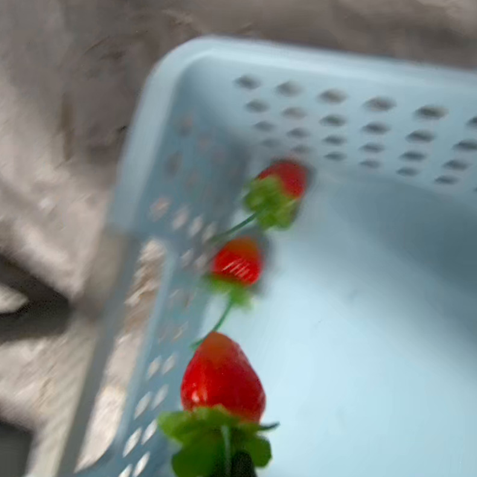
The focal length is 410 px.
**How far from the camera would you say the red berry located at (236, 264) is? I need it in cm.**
about 19.4 centimeters

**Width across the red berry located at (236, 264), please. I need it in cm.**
about 2.2 centimeters

